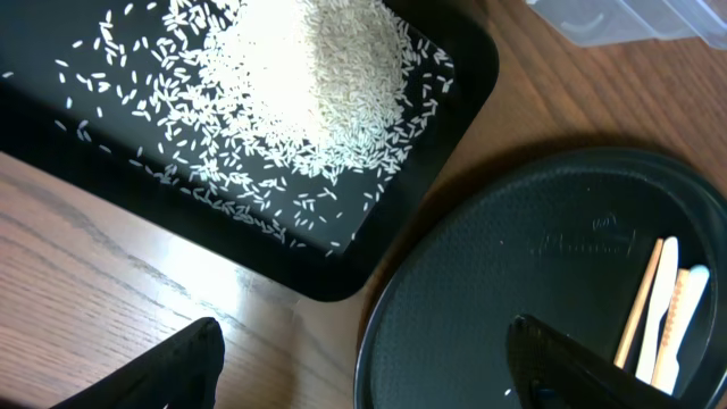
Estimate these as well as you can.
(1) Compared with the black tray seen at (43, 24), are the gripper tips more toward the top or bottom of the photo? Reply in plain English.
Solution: The gripper tips are closer to the bottom edge than the black tray seen at (43, 24).
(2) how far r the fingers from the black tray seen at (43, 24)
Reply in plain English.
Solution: I'd put it at 9.6 inches.
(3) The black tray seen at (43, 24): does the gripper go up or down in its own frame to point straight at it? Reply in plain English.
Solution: You'd move up.
